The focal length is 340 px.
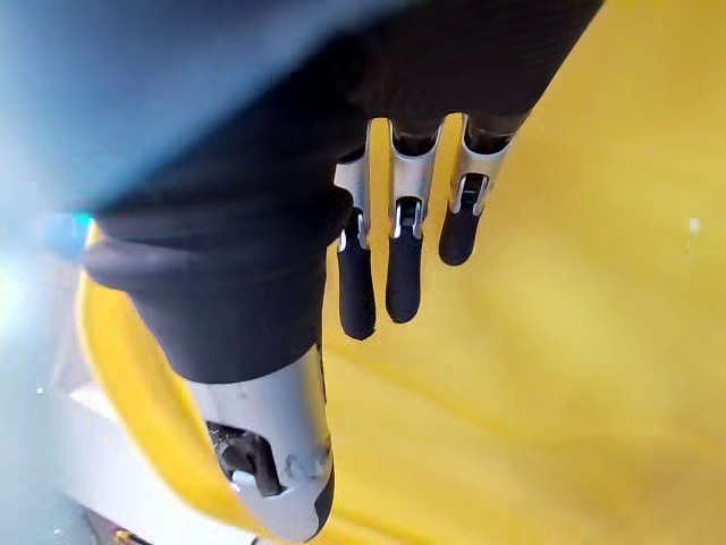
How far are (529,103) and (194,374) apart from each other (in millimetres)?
83

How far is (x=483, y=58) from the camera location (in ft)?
0.173

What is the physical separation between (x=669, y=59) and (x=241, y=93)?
0.641 feet

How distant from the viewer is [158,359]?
17.2 centimetres

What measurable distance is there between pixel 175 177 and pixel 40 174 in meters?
0.016

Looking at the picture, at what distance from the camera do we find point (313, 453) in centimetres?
7.4

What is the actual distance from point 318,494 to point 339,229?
0.059m

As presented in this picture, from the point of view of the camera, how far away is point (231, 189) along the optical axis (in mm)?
47

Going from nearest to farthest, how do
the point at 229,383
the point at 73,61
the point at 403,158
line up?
the point at 73,61, the point at 229,383, the point at 403,158

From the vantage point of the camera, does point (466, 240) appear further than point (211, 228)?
Yes

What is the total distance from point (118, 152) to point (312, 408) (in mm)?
55

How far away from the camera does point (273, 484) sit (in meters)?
0.071

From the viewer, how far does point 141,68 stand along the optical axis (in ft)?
0.126

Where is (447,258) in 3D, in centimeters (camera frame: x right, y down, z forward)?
(3.8, -1.1, 13.8)

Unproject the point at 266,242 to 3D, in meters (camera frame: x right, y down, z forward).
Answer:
(-0.013, -0.007, 0.052)

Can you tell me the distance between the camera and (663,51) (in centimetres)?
14.3

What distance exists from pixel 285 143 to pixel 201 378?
43 mm

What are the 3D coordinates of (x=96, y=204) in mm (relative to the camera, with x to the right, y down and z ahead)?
(-35, -11, 46)

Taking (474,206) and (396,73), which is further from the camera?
(474,206)

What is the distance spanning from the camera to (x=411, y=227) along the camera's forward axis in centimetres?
12.0

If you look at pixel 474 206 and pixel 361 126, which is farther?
pixel 474 206

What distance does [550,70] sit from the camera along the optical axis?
0.060m

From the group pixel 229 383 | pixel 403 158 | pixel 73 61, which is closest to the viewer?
pixel 73 61
